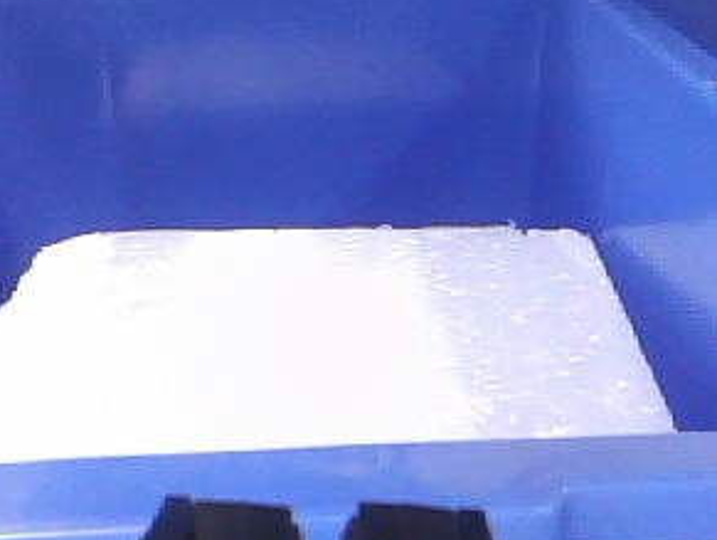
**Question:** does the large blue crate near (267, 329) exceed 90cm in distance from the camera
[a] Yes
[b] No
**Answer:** b

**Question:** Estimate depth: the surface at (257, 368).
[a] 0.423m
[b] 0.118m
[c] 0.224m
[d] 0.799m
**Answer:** a

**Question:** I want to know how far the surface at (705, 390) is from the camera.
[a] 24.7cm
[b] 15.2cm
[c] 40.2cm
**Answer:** c

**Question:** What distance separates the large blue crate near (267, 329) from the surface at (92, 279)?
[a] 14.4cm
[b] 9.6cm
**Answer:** b

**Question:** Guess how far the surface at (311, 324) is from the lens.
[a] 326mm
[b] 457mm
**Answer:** b

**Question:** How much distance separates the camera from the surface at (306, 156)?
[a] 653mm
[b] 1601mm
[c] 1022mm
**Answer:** a

